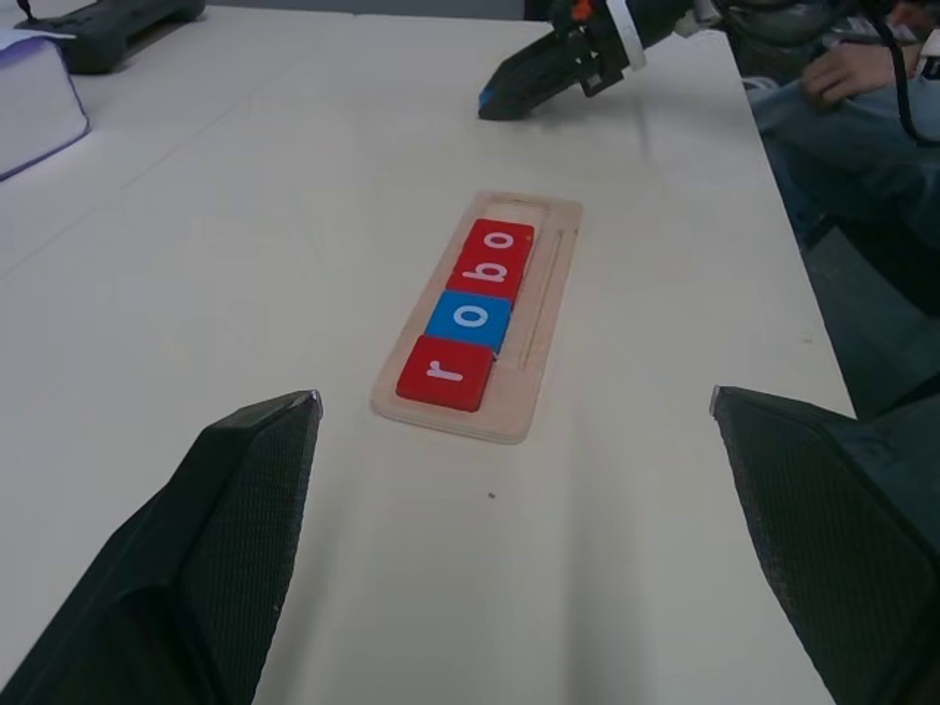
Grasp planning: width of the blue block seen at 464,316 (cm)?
3.4 cm

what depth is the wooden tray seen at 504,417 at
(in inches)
Around 8.8 in.

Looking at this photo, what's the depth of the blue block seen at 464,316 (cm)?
That's 26.2 cm.

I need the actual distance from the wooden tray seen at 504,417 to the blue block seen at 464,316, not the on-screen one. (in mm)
~59 mm

